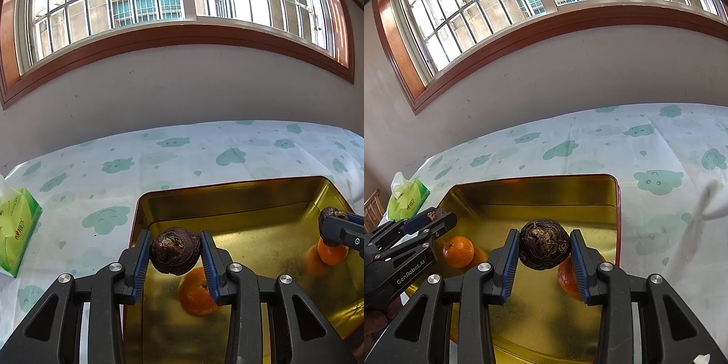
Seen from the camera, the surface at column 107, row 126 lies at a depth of 19.9 inches.
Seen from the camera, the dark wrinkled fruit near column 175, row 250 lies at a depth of 4.0 inches.
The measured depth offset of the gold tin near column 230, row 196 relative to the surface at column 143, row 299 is 2.0 inches.
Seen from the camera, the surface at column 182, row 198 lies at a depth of 6.8 inches.
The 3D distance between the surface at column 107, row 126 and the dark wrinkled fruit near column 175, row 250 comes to 20.6 inches.
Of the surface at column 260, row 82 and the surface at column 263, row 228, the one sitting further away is the surface at column 260, row 82.
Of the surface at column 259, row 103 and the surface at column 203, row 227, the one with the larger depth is the surface at column 259, row 103.
